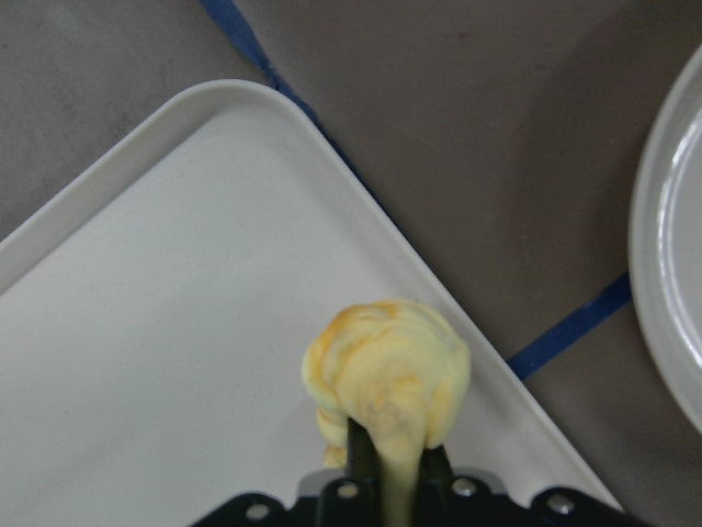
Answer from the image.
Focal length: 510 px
Depth to pixel (215,333), please.
[A] 96 mm
[B] 193 mm
[B]
Depth to pixel (52,434), please.
[A] 388 mm
[B] 194 mm
[C] 776 mm
[B]
Depth to pixel (618,427), please.
[A] 119 mm
[B] 332 mm
[C] 555 mm
[D] 199 mm
[D]
